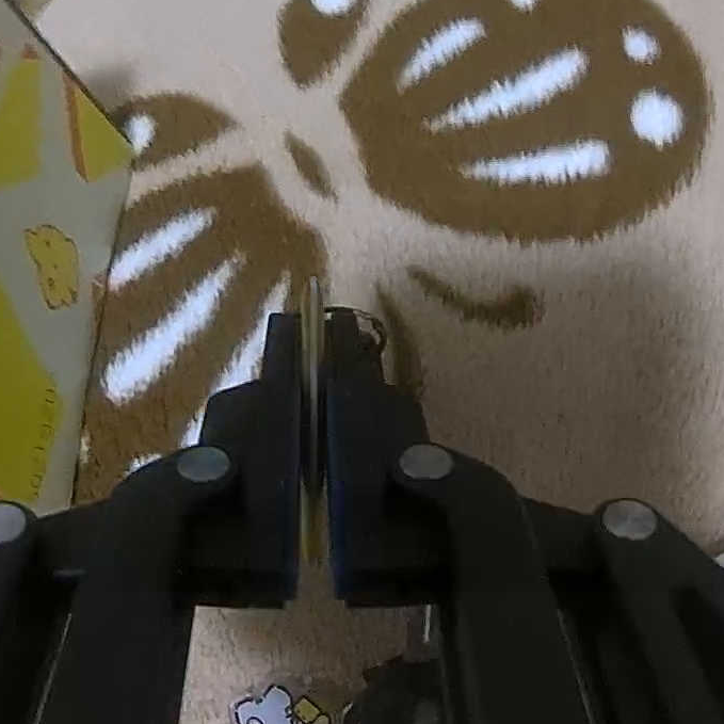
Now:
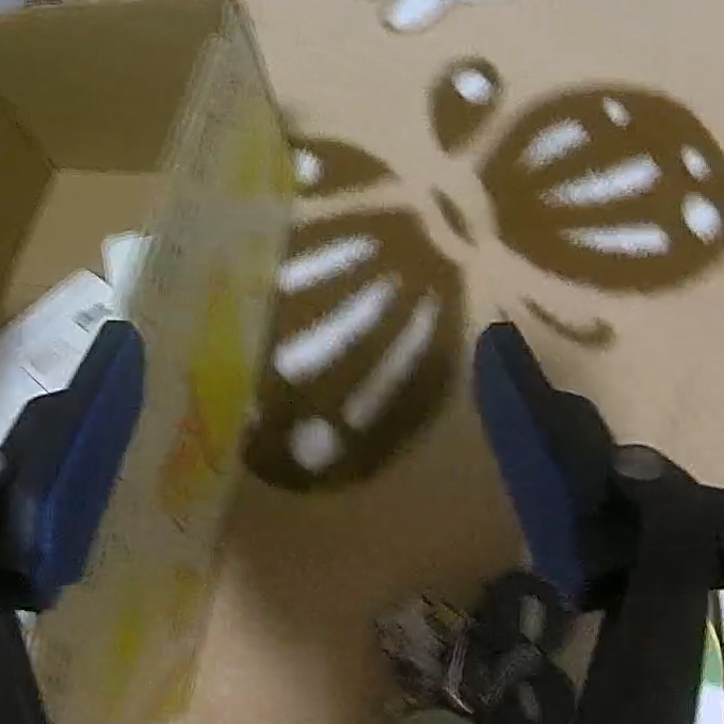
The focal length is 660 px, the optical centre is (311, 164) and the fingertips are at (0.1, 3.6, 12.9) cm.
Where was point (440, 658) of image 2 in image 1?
out of view
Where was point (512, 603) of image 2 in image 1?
[403, 706]
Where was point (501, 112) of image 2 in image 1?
[371, 23]
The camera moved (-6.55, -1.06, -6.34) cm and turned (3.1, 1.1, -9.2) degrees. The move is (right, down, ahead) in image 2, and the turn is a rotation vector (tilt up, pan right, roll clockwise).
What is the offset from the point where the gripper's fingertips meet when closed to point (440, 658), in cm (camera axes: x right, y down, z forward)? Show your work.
In image 1: out of view, so can't triangulate
Depth ~ 16.2 cm
Right of the camera ~ 4.1 cm
Down from the camera ~ 15.6 cm
Offset = (right, down, depth) - fingertips = (4.1, 15.6, 16.2) - (0.1, 3.6, 12.9) = (4.0, 12.0, 3.3) cm
Is that point where the fingertips would close? no
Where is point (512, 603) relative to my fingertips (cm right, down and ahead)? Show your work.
In image 1: (403, 706)
Lens distortion: too large to triangulate
Depth ~ 16.4 cm
Right of the camera ~ 6.2 cm
Down from the camera ~ 13.6 cm
Offset = (right, down, depth) - fingertips = (6.2, 13.6, 16.4) - (0.1, 3.6, 12.9) = (6.1, 10.0, 3.5) cm
Is that point where the fingertips would close? no
